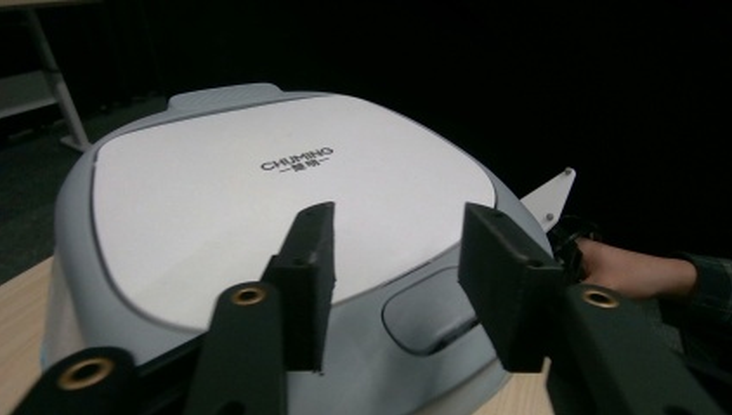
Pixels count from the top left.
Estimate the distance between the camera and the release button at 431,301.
4.8 inches

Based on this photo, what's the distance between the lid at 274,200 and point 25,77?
79.7 inches

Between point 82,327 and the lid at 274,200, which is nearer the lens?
point 82,327

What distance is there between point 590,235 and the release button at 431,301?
14.1 inches

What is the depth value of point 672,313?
15.3 inches

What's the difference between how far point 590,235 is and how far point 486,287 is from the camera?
12.5 inches

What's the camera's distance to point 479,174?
7.6 inches

